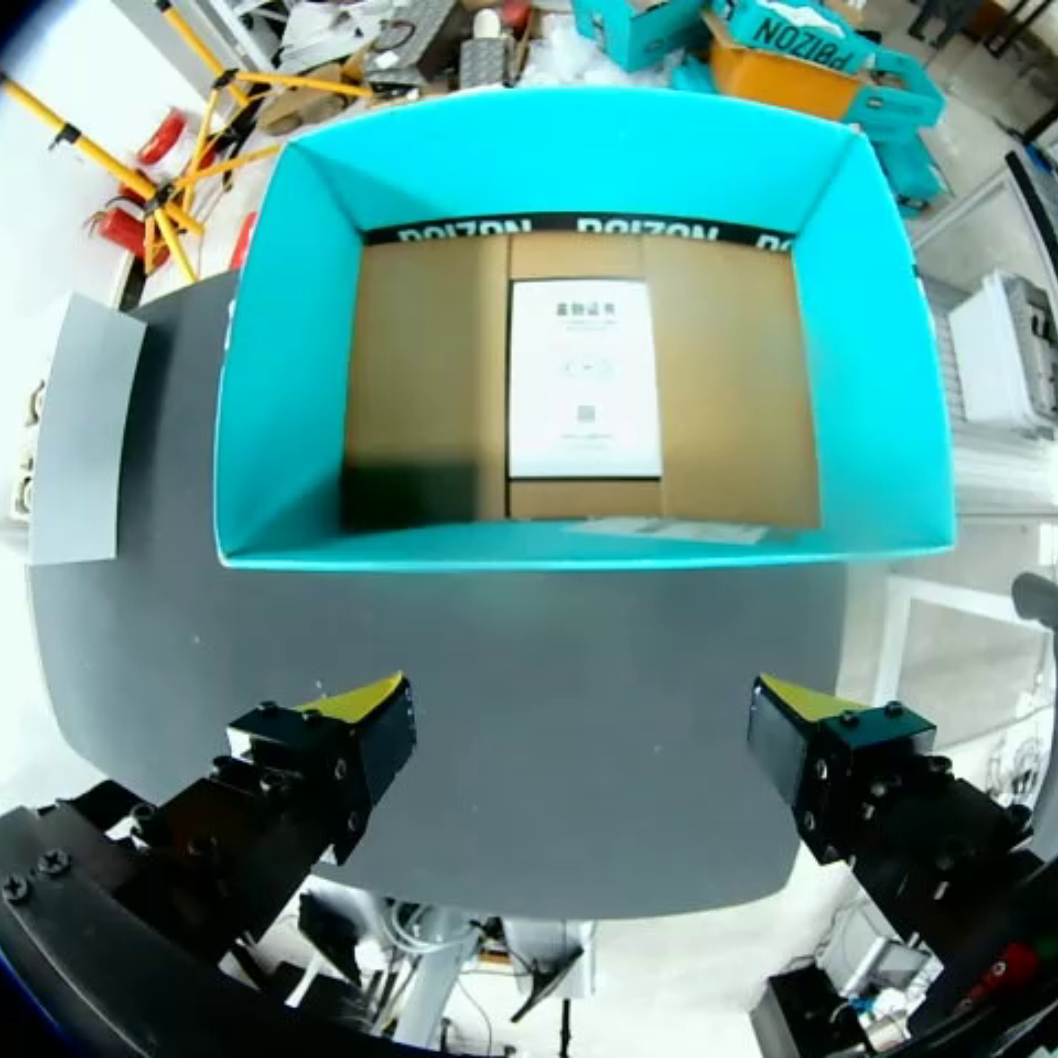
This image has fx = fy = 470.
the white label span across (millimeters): 113
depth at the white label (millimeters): 349
